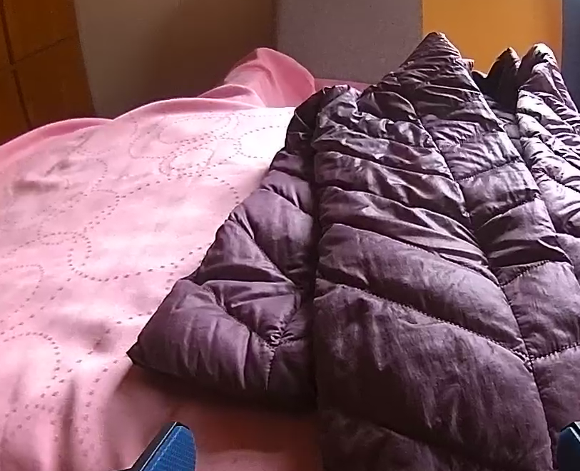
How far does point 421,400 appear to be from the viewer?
154 mm

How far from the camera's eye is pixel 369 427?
0.524 ft

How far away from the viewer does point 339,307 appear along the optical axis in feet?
0.656

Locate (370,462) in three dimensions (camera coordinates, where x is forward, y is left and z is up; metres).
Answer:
(0.152, -0.029, -0.087)

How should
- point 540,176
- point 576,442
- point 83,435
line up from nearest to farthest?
point 576,442 < point 83,435 < point 540,176

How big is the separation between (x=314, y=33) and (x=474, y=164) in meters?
0.895

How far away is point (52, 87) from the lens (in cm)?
132.5

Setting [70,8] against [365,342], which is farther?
[70,8]

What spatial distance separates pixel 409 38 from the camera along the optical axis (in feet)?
3.319

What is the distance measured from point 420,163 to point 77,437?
28.5 cm

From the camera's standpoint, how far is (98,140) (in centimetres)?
56.7

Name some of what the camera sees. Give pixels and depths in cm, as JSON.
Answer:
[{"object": "pink bedspread", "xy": [6, 285], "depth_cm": 34.0}]

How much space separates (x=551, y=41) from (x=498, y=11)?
16.4 centimetres

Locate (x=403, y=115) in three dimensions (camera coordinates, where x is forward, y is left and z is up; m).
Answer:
(0.381, -0.098, 0.110)

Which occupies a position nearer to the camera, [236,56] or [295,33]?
[295,33]

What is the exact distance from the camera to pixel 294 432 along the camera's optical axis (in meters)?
0.189

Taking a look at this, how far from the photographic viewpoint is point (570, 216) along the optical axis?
231 millimetres

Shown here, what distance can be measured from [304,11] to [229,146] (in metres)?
0.760
